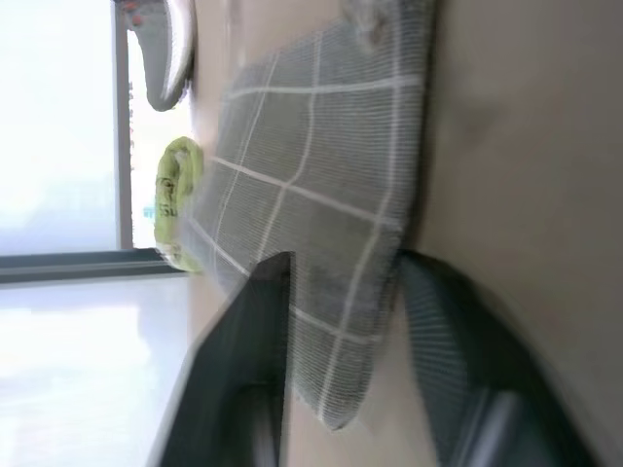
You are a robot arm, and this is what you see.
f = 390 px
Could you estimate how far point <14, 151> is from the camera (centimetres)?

70.2cm

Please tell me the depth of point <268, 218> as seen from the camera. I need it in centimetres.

15.2cm

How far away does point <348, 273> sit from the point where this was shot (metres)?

0.106m

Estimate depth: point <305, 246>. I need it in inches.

4.9in

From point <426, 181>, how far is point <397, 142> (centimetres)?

1.3cm

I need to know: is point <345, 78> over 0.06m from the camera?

Yes

